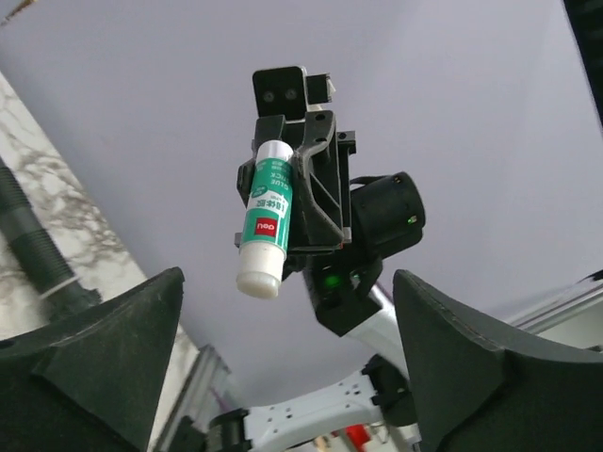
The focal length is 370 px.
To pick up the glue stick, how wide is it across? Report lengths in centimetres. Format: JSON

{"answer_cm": 1.8}

